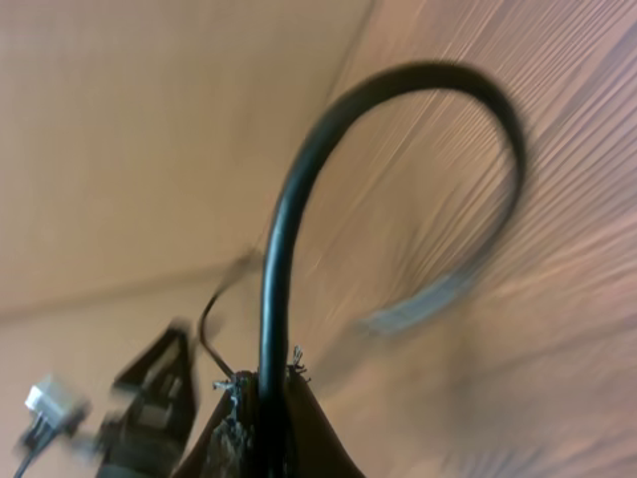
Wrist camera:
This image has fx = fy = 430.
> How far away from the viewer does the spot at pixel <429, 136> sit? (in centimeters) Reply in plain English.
About 52.3 centimetres.
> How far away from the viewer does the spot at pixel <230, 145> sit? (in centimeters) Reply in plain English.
About 68.3 centimetres.
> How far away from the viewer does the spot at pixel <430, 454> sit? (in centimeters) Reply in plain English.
About 65.2 centimetres.
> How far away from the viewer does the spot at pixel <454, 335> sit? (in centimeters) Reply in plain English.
About 55.9 centimetres.
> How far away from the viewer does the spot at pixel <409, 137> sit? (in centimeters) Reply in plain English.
About 55.0 centimetres.
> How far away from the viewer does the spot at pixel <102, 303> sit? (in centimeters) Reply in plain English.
About 102.1 centimetres.
